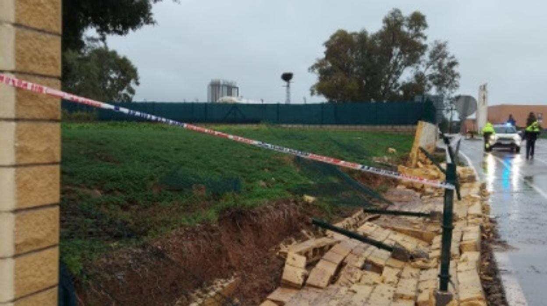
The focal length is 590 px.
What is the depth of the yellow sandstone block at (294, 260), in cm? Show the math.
Edge pixels: (286, 257), (306, 263)
Physical size ~ 24.4 cm
Size in the image = sqrt((306 - 286)**2 + (263 - 257)**2) = 21 px
Distance = focal length * physical size / size in the image = 590 * 24.4 / 21 = 685.5 cm
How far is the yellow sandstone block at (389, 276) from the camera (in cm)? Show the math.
Edge pixels: (381, 273), (398, 278)
Physical size ~ 21.3 cm
Size in the image = sqrt((398 - 381)**2 + (278 - 273)**2) = 18 px
Distance = focal length * physical size / size in the image = 590 * 21.3 / 18 = 698.2 cm
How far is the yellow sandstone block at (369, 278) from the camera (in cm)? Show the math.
Edge pixels: (360, 277), (381, 280)
Physical size ~ 25.0 cm
Size in the image = sqrt((381 - 360)**2 + (280 - 277)**2) = 21 px
Distance = focal length * physical size / size in the image = 590 * 25.0 / 21 = 702.4 cm
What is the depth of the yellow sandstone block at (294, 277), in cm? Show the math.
Edge pixels: (281, 273), (305, 279)
Physical size ~ 27.5 cm
Size in the image = sqrt((305 - 281)**2 + (279 - 273)**2) = 25 px
Distance = focal length * physical size / size in the image = 590 * 27.5 / 25 = 649.0 cm
